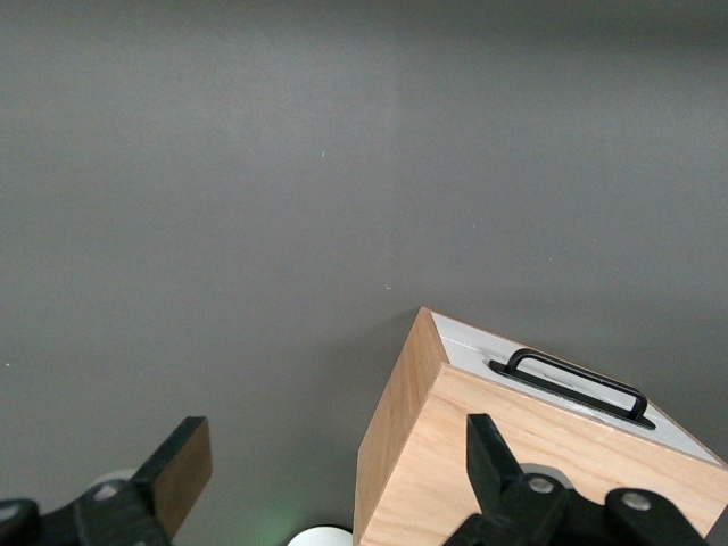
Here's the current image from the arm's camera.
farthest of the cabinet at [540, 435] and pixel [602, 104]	pixel [602, 104]
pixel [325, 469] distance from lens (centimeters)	70.0
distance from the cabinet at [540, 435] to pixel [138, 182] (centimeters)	59.7
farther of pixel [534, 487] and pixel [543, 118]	pixel [543, 118]
